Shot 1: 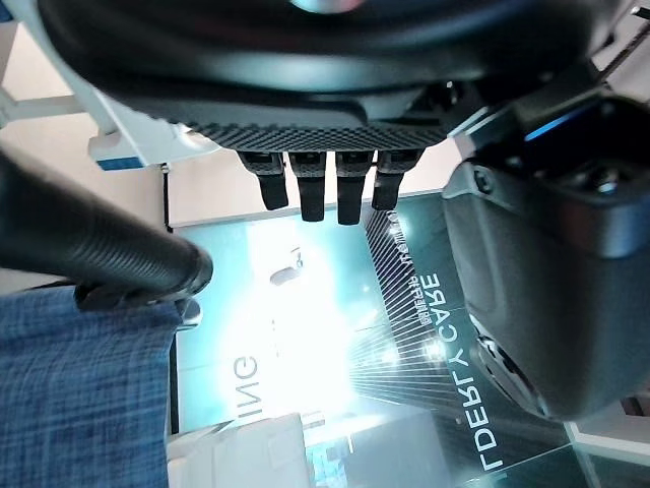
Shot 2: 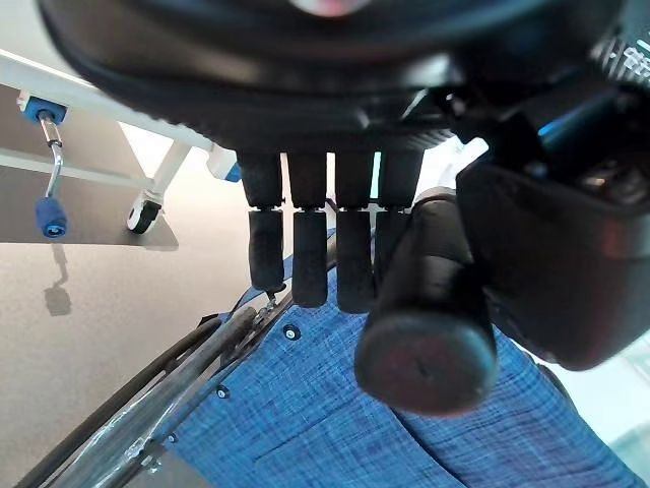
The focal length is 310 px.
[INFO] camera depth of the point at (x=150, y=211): 802 mm
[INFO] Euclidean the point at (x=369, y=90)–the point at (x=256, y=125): 28 mm
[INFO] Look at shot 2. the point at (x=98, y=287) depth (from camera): 615 mm
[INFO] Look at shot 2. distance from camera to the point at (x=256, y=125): 73 mm
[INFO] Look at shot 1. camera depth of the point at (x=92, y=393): 185 mm
